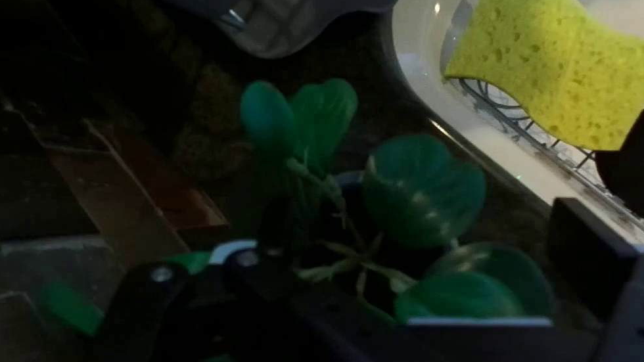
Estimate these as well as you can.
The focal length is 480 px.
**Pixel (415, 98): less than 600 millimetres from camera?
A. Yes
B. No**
A

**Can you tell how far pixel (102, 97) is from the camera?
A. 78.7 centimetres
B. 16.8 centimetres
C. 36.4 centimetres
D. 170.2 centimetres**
C

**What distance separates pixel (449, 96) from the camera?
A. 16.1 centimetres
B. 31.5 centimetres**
B

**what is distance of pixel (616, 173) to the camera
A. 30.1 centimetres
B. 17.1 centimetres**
A

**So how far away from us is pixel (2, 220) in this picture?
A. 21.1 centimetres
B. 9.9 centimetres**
A

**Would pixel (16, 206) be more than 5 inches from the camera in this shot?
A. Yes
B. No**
A

